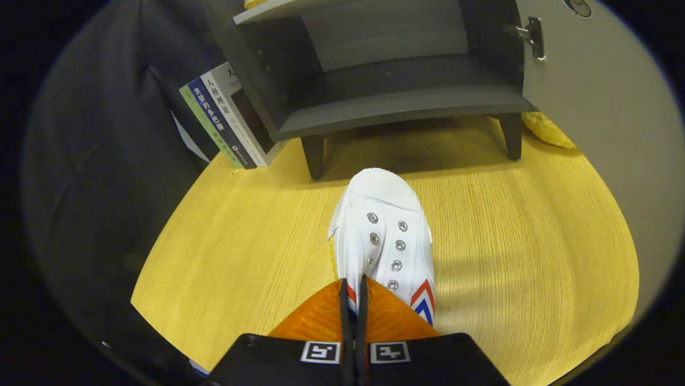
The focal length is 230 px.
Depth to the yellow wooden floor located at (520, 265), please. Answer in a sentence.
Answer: The camera is separated from the yellow wooden floor located at (520, 265) by 11.5cm.
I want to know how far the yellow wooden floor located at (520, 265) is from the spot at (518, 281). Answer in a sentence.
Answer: The segment joining the yellow wooden floor located at (520, 265) and the spot at (518, 281) has a length of 1.3cm.
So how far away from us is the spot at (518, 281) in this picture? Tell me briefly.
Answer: The camera is separated from the spot at (518, 281) by 11.0cm.
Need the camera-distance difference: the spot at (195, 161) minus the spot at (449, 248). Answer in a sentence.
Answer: From the camera, the spot at (195, 161) is more distant than the spot at (449, 248) by 31.4cm.
